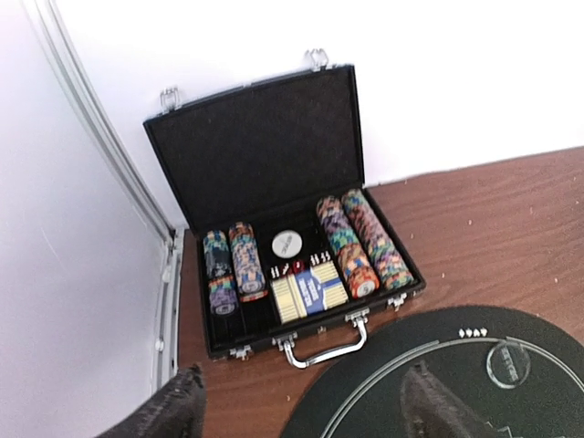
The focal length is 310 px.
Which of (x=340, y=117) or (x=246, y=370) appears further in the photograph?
(x=340, y=117)

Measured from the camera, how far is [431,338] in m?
0.352

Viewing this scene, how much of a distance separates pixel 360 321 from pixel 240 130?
299 millimetres

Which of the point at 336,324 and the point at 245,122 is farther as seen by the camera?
the point at 245,122

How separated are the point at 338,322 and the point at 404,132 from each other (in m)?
0.334

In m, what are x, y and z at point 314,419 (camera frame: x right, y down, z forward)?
(0.016, 0.222, 0.310)

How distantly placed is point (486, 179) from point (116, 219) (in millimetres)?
671

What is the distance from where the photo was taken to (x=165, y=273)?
53.5cm

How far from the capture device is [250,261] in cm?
42.8

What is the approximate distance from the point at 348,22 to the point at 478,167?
393mm

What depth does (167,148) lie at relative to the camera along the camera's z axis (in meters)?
0.387

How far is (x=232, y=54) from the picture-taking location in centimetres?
36.4

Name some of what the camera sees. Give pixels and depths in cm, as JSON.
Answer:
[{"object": "open black hinged case", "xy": [265, 137], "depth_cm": 42.0}]

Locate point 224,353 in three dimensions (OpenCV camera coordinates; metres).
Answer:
(-0.096, 0.156, 0.353)

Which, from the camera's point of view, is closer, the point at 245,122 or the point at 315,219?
the point at 245,122

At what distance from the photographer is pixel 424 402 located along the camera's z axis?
75mm

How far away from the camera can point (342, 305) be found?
1.221 ft

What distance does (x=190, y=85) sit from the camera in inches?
15.05
